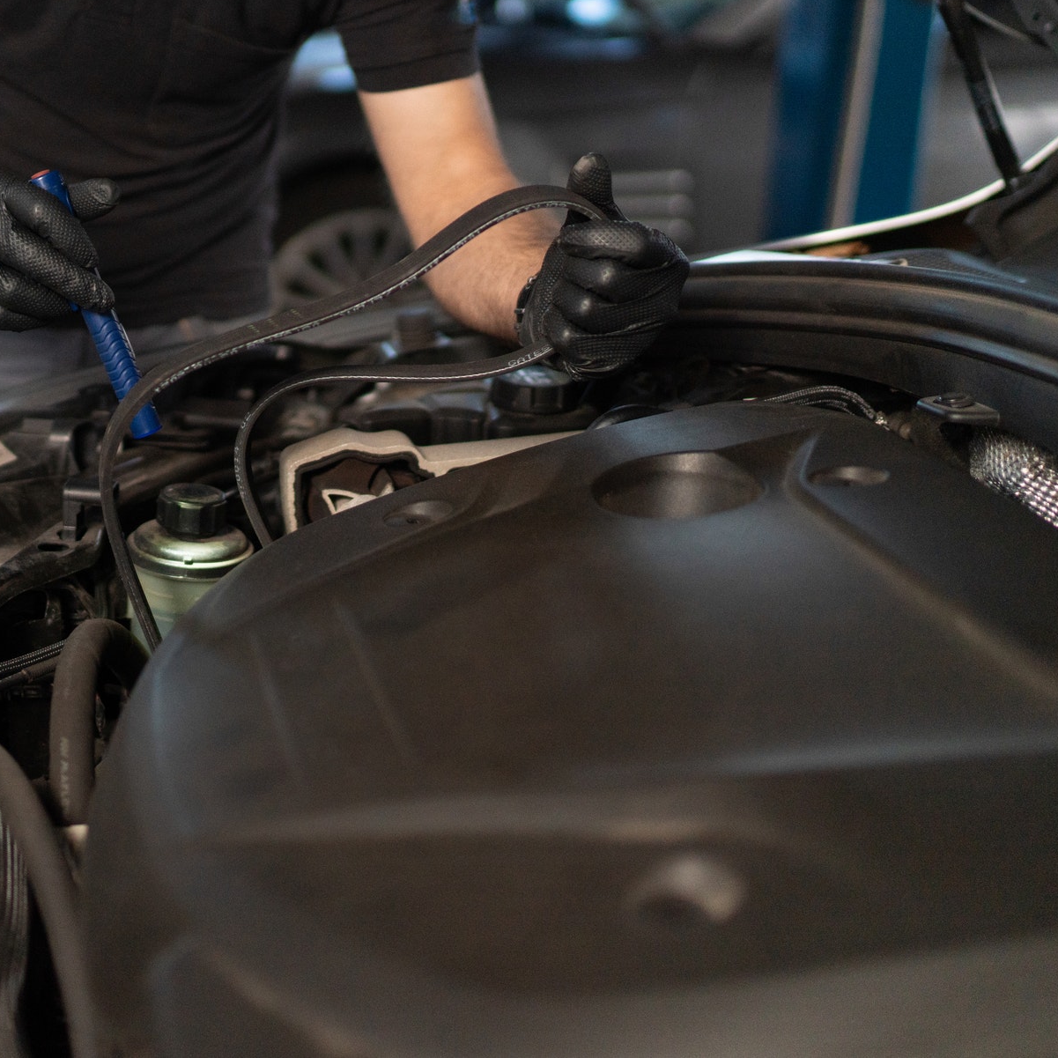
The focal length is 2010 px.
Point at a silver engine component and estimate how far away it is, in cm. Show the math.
Position in the image: (185, 551)
Opposite edges: (157, 628), (210, 487)
Span in pixels = √((210 - 157)² + (628 - 487)²) = 151 px
True span ≈ 9.5 cm
Distance = focal length × true span / span in pixels = 2010 × 9.5 / 151 = 126.5 cm
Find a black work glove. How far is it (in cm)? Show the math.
Position in the image: (601, 284)
Opposite edges: (581, 374), (608, 163)
Span in pixels = √((608 - 581)² + (374 - 163)²) = 213 px
True span ≈ 13.7 cm
Distance = focal length × true span / span in pixels = 2010 × 13.7 / 213 = 129.3 cm
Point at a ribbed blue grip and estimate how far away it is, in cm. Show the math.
Position in the image: (106, 330)
Opposite edges: (46, 172), (148, 436)
Span in pixels = √((148 - 46)² + (436 - 172)²) = 283 px
True span ≈ 19.8 cm
Distance = focal length × true span / span in pixels = 2010 × 19.8 / 283 = 140.6 cm
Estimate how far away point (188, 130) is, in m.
1.884
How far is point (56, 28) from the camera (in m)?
1.767
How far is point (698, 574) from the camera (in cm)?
101.8
